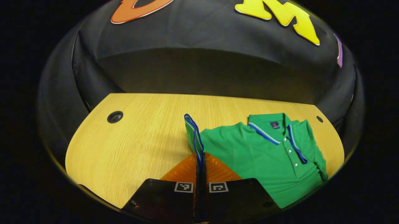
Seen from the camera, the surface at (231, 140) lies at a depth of 7.5 in.
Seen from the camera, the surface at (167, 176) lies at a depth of 2.9 in.
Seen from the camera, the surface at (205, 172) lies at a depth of 3.3 in.
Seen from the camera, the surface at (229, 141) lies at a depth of 7.5 in.
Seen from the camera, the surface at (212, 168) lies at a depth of 3.5 in.
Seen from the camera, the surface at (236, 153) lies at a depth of 6.5 in.
